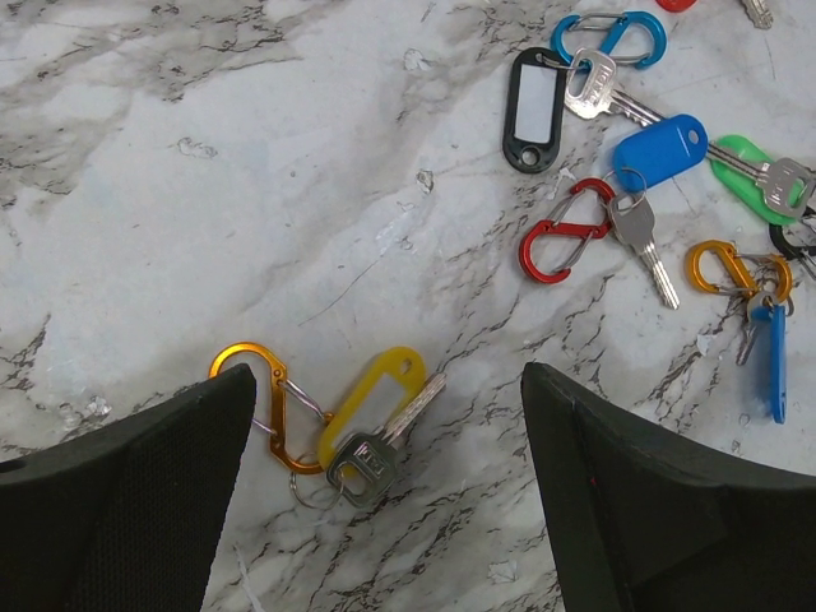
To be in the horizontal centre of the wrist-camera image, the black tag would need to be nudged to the left.
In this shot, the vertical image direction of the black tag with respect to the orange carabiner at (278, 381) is up.
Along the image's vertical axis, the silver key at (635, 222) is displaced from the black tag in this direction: down.
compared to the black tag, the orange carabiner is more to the left in this shot.
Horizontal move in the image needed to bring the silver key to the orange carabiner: left.
